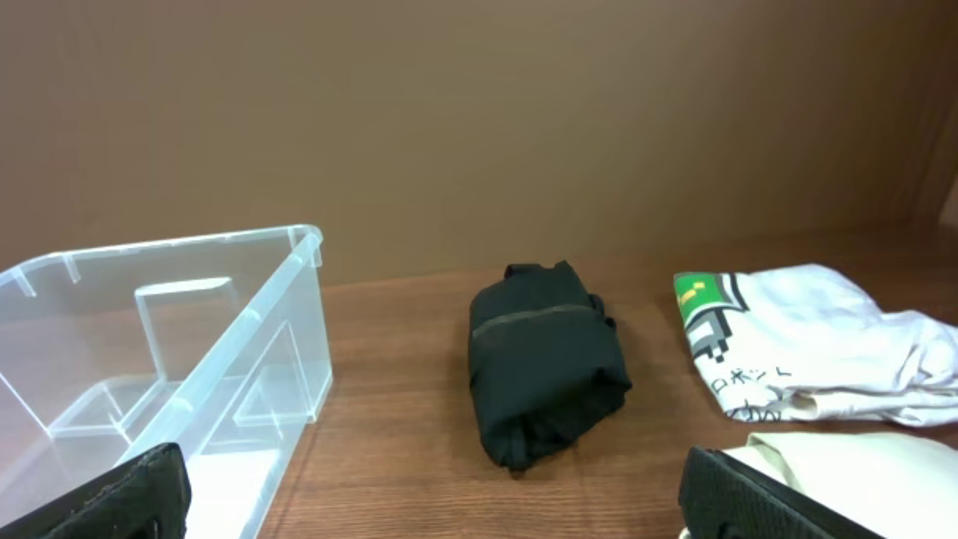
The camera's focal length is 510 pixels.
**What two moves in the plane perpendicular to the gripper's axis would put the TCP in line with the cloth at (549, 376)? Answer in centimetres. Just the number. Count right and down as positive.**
6.2, 11.6

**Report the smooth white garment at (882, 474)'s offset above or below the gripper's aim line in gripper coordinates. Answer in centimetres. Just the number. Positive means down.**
10.0

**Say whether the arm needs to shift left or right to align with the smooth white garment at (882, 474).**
right

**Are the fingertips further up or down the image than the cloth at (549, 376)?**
Down

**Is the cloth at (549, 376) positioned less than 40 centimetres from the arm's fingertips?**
Yep

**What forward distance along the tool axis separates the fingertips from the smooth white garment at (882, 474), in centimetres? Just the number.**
9.9

